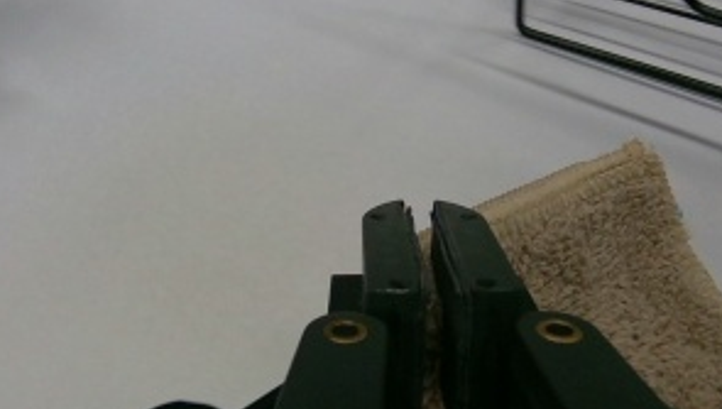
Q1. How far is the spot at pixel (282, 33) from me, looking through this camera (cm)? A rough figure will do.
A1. 29 centimetres

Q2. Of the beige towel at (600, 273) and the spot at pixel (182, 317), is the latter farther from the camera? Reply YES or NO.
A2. YES

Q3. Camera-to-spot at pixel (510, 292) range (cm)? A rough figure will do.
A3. 8 centimetres

